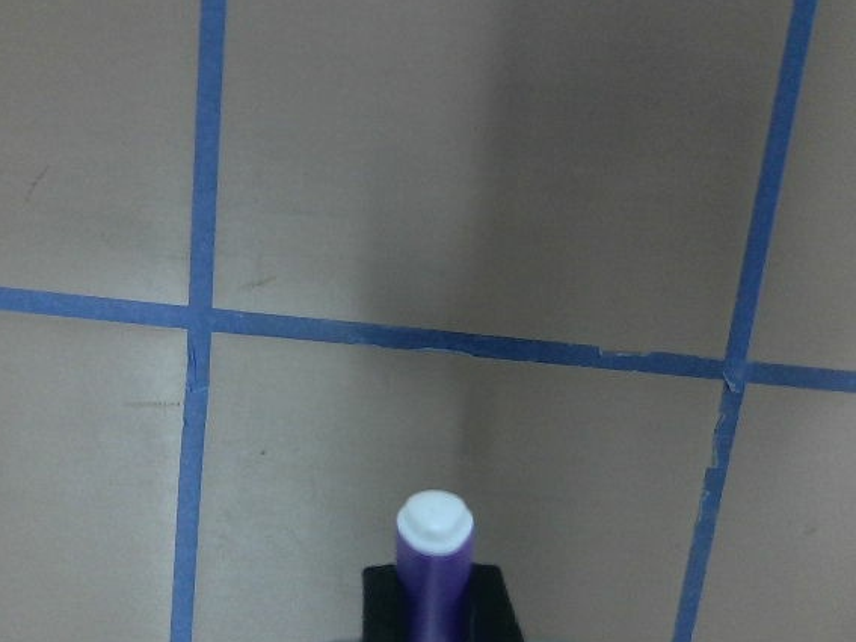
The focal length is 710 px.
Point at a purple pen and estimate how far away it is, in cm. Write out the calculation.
Position in the image: (435, 521)
Opposite edges: (406, 604), (465, 604)
Span in pixels = 465 − 406 = 59 px
Real span ≈ 1.2 cm
Depth = focal length × real span ÷ span in pixels = 710 × 1.2 ÷ 59 = 14.4 cm
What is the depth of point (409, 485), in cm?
32.2
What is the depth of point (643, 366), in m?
0.312
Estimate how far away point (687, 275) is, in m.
0.304
